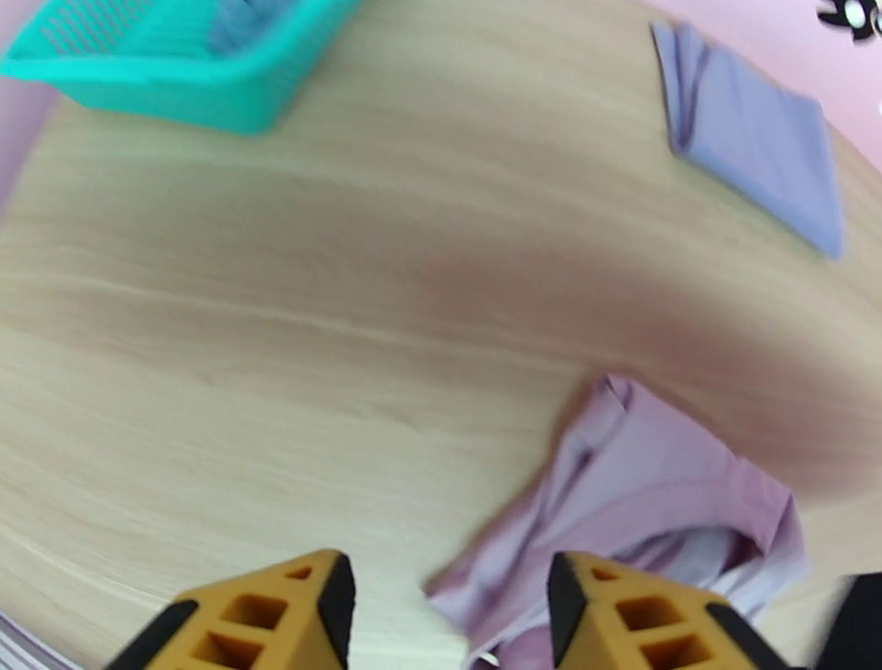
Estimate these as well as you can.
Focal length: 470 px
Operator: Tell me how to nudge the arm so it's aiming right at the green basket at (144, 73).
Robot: Left 0.140 meters and up 0.128 meters
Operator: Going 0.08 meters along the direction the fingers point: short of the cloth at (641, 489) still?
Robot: Yep
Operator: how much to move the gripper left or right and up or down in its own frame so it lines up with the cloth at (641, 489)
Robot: Right 0.105 meters and down 0.091 meters
